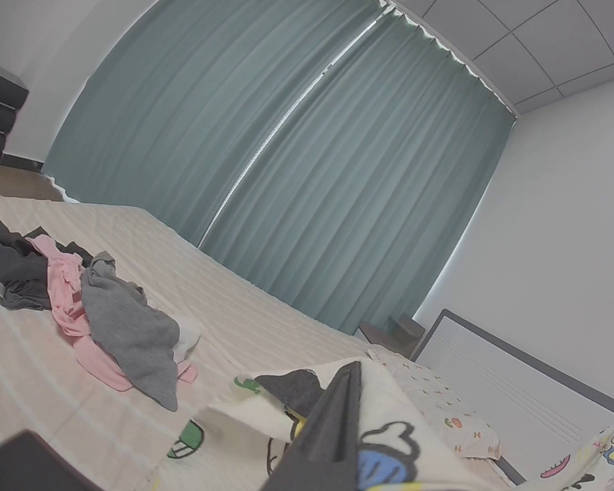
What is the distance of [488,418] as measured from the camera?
723 millimetres

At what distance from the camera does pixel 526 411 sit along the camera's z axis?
58.5cm

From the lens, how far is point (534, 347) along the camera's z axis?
2.350 feet

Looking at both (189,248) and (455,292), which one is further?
(455,292)

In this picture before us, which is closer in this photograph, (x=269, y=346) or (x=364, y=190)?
(x=269, y=346)

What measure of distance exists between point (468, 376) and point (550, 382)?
44.3 centimetres

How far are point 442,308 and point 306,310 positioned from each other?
37.47 inches

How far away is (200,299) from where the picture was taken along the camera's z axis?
857 millimetres

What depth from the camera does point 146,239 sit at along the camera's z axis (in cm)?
100.3

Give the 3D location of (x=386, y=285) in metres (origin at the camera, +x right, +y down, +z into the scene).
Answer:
(0.583, 0.304, 1.717)

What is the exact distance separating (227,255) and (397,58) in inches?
77.55

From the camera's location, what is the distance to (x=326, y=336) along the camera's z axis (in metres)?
1.207

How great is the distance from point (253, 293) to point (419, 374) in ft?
3.055

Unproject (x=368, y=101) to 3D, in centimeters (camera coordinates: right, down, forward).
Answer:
(41.3, -105.9, 155.7)

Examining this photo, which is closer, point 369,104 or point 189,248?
point 189,248

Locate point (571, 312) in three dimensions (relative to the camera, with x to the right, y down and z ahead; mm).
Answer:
(1091, 305, 611)

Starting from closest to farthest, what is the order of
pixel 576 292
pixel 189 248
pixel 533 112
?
1. pixel 576 292
2. pixel 189 248
3. pixel 533 112

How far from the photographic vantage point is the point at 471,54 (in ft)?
4.683

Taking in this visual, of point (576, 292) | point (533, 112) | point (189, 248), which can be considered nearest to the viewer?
point (576, 292)

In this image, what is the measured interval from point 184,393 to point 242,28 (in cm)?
219.3

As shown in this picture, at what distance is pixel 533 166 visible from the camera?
120.7 centimetres

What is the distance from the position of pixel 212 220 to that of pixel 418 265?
1.511m

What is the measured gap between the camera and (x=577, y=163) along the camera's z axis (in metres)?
0.825
